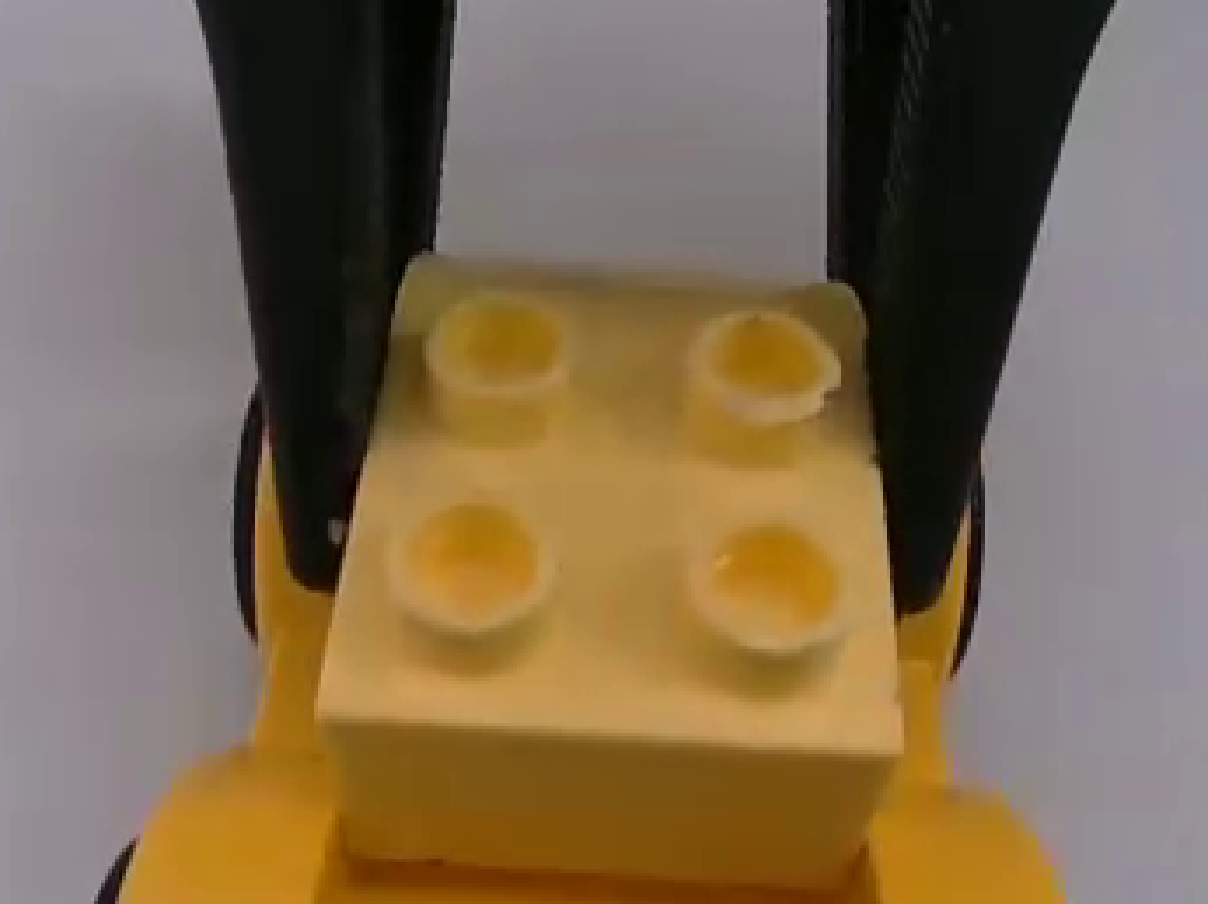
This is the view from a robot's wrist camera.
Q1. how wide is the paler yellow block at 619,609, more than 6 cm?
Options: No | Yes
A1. No

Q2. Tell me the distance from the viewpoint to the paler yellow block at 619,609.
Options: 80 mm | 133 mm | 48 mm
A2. 80 mm

